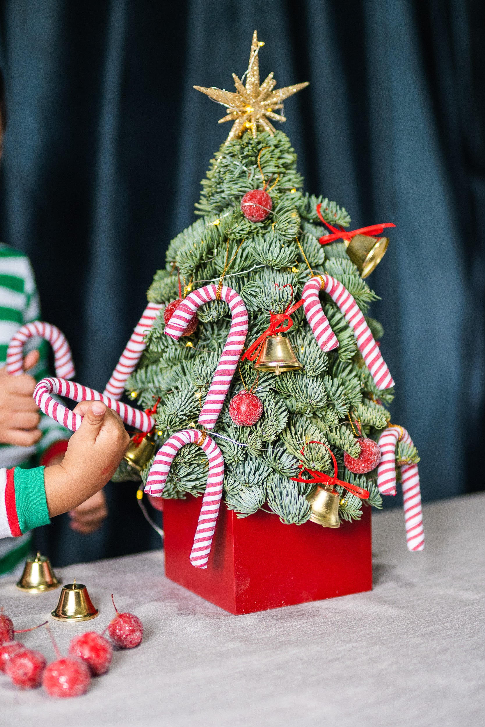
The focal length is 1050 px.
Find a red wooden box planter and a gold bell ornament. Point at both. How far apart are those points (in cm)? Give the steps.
Red wooden box planter: pixel (267, 559), depth ≈ 102.1 cm
Gold bell ornament: pixel (326, 492), depth ≈ 99.9 cm
Gap across the image ≈ 8.8 cm
Depth gap = 102.1 − 99.9 = 2.2 cm
Total distance = √(gap across the image² + depth gap²) = √(8.8² + 2.2²) = 9.1 cm
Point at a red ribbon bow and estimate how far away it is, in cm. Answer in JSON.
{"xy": [273, 328], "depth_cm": 100.7}
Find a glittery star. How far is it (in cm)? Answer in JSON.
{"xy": [251, 99], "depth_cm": 108.1}
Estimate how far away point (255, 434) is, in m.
0.999
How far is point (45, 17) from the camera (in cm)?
139.2
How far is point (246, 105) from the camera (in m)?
1.082
